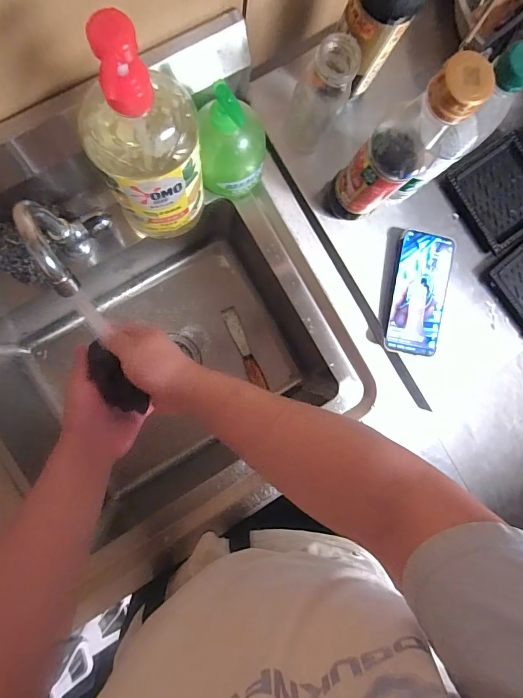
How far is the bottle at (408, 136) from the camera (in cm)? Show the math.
Edges: (331, 215), (487, 60)
Actual size across the view ~ 23.1 cm
Apparent size = sqrt((487 - 331)**2 + (215 - 60)**2) = 220 px
Focal length ~ 390 px
Distance = focal length * actual size / apparent size = 390 * 23.1 / 220 = 41.0 cm
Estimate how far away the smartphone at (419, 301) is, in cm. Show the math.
Edges: (429, 233), (407, 353)
Actual size across the view ~ 16.6 cm
Apparent size = sqrt((429 - 407)**2 + (353 - 233)**2) = 122 px
Distance = focal length * actual size / apparent size = 390 * 16.6 / 122 = 53.1 cm
